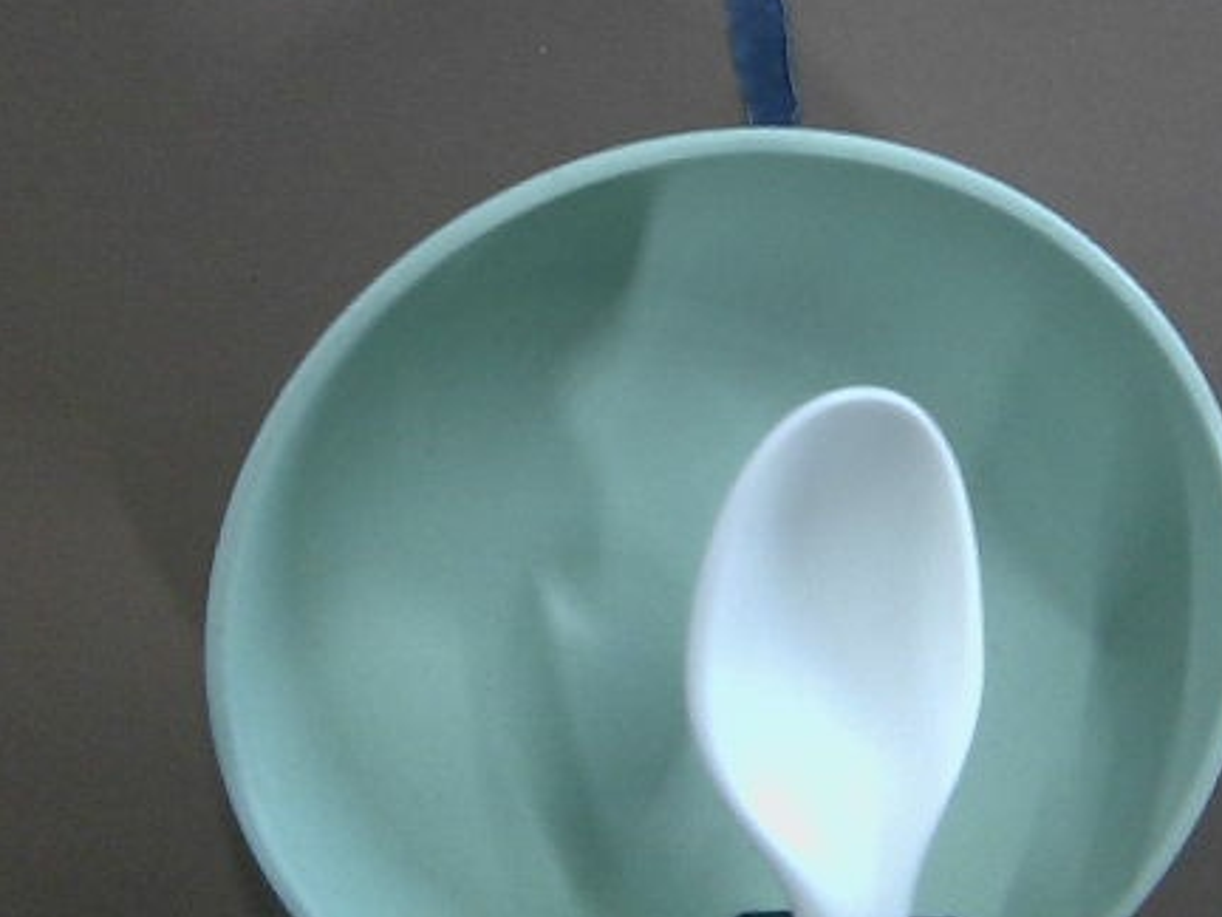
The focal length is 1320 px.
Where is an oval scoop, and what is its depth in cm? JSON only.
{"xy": [838, 683], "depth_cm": 15.2}
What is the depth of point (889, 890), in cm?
14.3
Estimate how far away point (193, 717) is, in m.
0.22
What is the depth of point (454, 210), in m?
0.21
